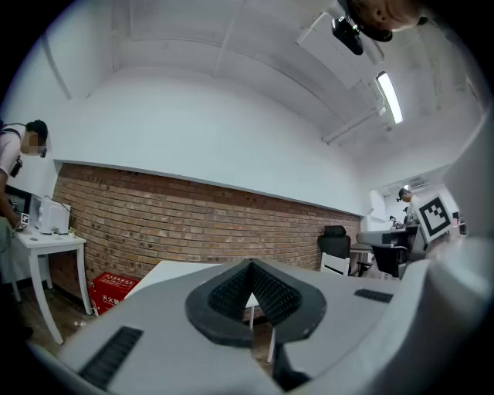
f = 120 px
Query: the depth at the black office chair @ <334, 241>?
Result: 134.9cm.
